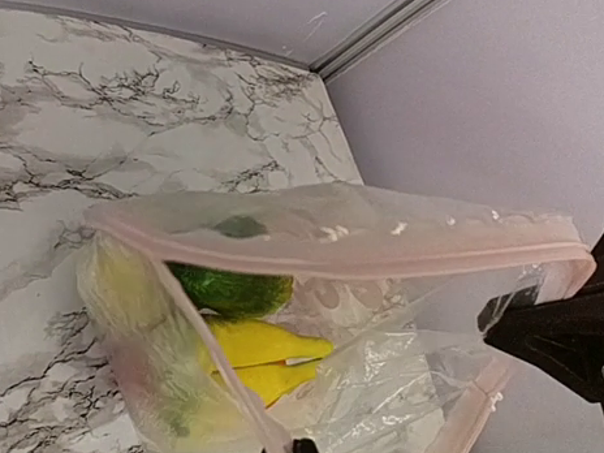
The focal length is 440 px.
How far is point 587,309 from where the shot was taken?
0.443 ft

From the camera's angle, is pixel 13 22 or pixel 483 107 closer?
pixel 13 22

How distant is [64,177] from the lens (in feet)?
1.082

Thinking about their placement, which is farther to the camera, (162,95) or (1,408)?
(162,95)

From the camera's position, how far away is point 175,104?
1.476ft

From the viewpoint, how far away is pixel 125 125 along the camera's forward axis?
0.394 meters

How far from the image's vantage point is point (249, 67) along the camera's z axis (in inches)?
22.51

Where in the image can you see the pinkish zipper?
(382, 249)

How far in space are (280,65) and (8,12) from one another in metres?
0.392

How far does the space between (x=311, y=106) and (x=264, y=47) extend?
0.372 ft

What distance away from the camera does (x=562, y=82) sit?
49.3 centimetres

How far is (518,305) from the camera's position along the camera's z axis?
0.147m

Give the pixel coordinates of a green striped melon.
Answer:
(233, 292)

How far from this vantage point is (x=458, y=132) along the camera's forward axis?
1.964ft

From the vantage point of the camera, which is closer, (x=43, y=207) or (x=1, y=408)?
(x=1, y=408)

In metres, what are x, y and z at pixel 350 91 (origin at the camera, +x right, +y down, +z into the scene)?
(0.082, -0.225, 0.709)

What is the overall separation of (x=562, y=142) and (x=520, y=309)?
467 mm

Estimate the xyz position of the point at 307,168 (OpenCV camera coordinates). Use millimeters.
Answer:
(8, -76, 573)

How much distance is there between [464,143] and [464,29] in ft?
0.563
